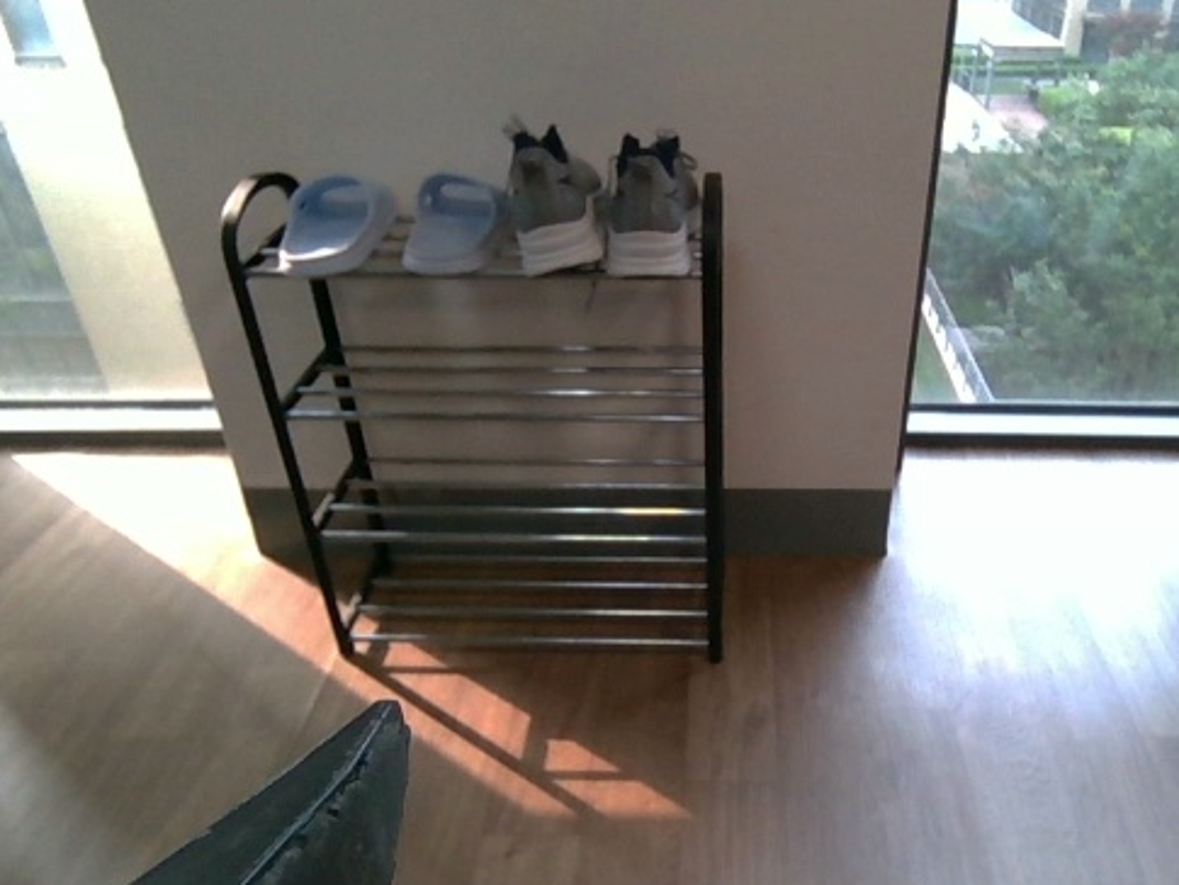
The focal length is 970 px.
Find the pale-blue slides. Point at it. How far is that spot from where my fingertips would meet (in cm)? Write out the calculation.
Where the fingertips would meet: at (808, 737), depth ≈ 10.0 cm
Pale-blue slides: at (331, 224), depth ≈ 101.4 cm
Forward = object depth − fingertip depth = 101.4 − 10.0 = 91.4 cm
Right of the fingertips ≈ -43.0 cm
Down from the fingertips ≈ -33.3 cm
Distance = √(forward² + right² + down²) = √(91.4² + (-43.0)² + (-33.3)²) = 106.4 cm
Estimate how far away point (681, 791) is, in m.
1.05
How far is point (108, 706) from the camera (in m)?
1.16
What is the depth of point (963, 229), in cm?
152.9
